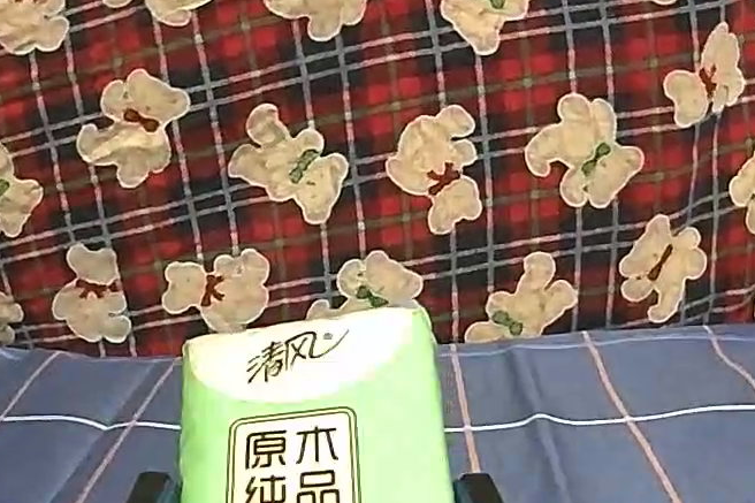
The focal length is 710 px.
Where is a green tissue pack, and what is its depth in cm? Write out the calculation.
Pixel: (317, 494)
Opposite edges: (182, 492), (452, 486)
Span in pixels = sqrt((452 - 182)**2 + (492 - 486)**2) = 270 px
Actual span ~ 4.4 cm
Distance = focal length * actual span / span in pixels = 710 * 4.4 / 270 = 11.6 cm
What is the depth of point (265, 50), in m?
0.398
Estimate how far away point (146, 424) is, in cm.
37.5
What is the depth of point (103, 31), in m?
0.393
